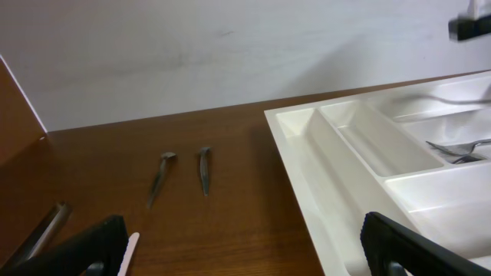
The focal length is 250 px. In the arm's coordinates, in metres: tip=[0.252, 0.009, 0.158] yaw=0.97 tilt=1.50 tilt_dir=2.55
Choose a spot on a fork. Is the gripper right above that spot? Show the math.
Fork: at (461, 149)
Going straight down, the gripper lands: below the picture
Gap right in the picture ≈ 0.293 m
Gap up in the picture ≈ 0.236 m
Picture right, in the arm's axes = (cos(yaw), sin(yaw)) = (cos(0.97), sin(0.97)) = (0.565, 0.825)
Picture up, in the arm's axes = (-sin(yaw), cos(yaw)) = (-0.825, 0.565)
Move = gap right × picture right + gap up × picture up = 0.293 × (0.565, 0.825) + 0.236 × (-0.825, 0.565) = (-0.029, 0.375) m
Target = tip + move = (0.252, 0.009) + (-0.029, 0.375) = (0.223, 0.384) m
Distance to move = √((-0.029)² + 0.375²) = 0.376 m
Lined up (within 0.02 m)? 0.376 ≥ 0.02, so no
